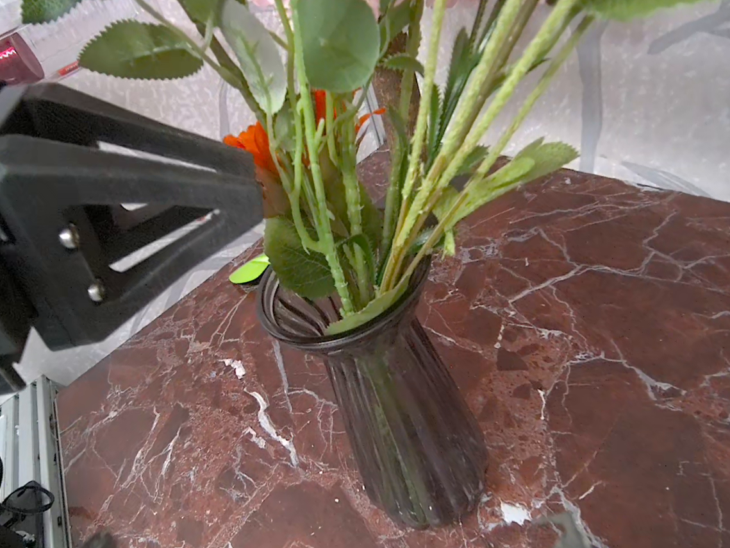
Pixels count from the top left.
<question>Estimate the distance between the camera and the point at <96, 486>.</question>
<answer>The depth is 45 cm.</answer>
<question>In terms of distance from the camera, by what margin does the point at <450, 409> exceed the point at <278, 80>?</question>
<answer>by 11 cm</answer>
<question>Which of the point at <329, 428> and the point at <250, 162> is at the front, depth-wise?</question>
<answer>The point at <250, 162>, I think.</answer>
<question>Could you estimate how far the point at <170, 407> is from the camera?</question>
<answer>Maybe 51 cm.</answer>
